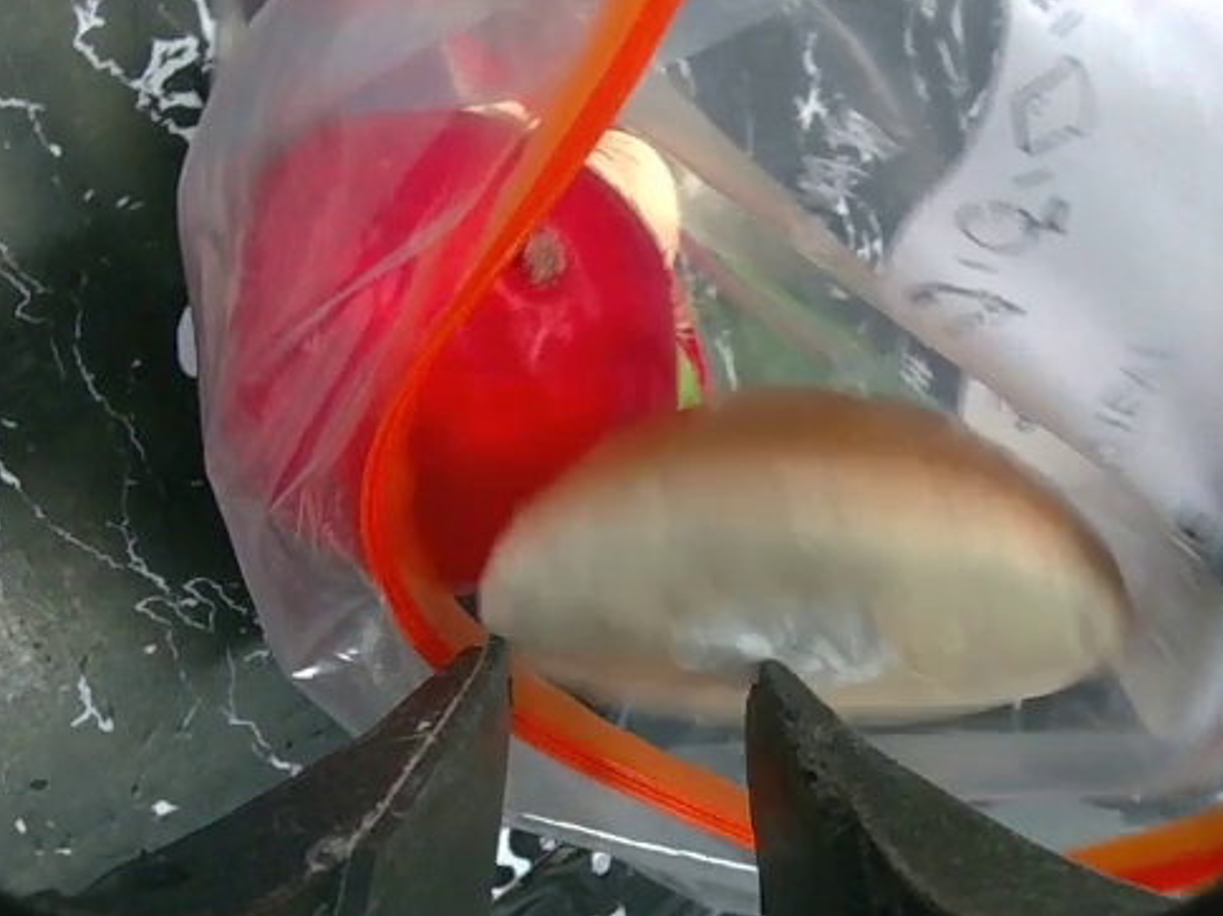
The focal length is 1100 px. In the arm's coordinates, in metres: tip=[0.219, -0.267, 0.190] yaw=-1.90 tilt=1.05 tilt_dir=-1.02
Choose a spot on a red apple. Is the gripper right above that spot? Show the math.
Red apple: pixel (558, 372)
Where the gripper would land: (621, 680)
Offset right in the image ≈ -0.003 m
Offset up in the image ≈ 0.042 m
Image right, in the arm's axes = (cos(yaw), sin(yaw)) = (cos(-1.90), sin(-1.90)) = (-0.323, -0.946)
Image up, in the arm's axes = (-sin(yaw), cos(yaw)) = (0.946, -0.323)
Move = offset right × image right + offset up × image up = -0.003 × (-0.323, -0.946) + 0.042 × (0.946, -0.323) = (0.041, -0.011) m
New position = tip + move = (0.219, -0.267) + (0.041, -0.011) = (0.260, -0.278) m
Length of the move = √(0.041² + (-0.011)²) = 0.042 m
Lined up (within 0.02 m)? 0.042 ≥ 0.02, so no
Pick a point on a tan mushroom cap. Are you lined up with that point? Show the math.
Tan mushroom cap: pixel (810, 586)
Where the gripper would land: (621, 680)
Offset right in the image ≈ 0.007 m
Offset up in the image ≈ 0.015 m
Image right, in the arm's axes = (cos(yaw), sin(yaw)) = (cos(-1.90), sin(-1.90)) = (-0.323, -0.946)
Image up, in the arm's axes = (-sin(yaw), cos(yaw)) = (0.946, -0.323)
Move = offset right × image right + offset up × image up = 0.007 × (-0.323, -0.946) + 0.015 × (0.946, -0.323) = (0.012, -0.011) m
New position = tip + move = (0.219, -0.267) + (0.012, -0.011) = (0.231, -0.278) m
Length of the move = √(0.012² + (-0.011)²) = 0.016 m
Lined up (within 0.02 m)? 0.016 < 0.02, so yes
